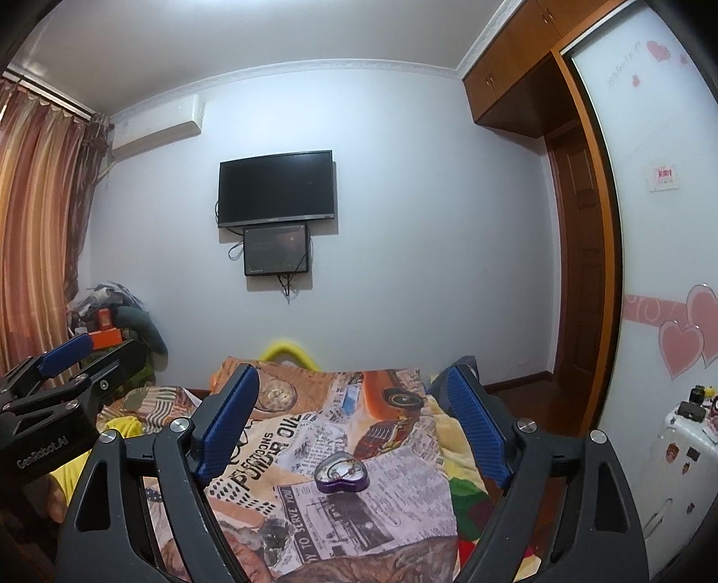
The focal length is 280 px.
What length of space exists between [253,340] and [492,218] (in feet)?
5.913

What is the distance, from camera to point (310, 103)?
5.096 feet

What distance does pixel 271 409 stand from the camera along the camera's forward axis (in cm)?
78.3

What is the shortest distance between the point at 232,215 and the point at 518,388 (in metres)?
2.414

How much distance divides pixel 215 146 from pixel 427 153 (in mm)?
1450

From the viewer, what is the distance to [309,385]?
1.001 metres

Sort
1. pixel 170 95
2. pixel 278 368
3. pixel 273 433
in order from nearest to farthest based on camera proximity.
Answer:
1. pixel 273 433
2. pixel 278 368
3. pixel 170 95

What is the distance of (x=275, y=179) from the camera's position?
1.527 metres

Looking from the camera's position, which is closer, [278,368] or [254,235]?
[278,368]

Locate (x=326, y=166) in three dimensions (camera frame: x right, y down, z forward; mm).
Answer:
(-142, -789, 1540)

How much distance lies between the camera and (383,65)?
1.515 metres

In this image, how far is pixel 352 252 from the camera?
1668 millimetres

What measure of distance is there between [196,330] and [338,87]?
194.5cm

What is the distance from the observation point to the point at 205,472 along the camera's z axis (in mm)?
71

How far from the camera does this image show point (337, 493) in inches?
16.74

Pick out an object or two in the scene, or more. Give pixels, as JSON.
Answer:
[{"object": "small white cabinet", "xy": [682, 449]}]

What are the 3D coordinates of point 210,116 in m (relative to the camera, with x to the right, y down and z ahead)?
(-1.010, -1.308, 1.512)

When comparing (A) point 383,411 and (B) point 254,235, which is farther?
(B) point 254,235
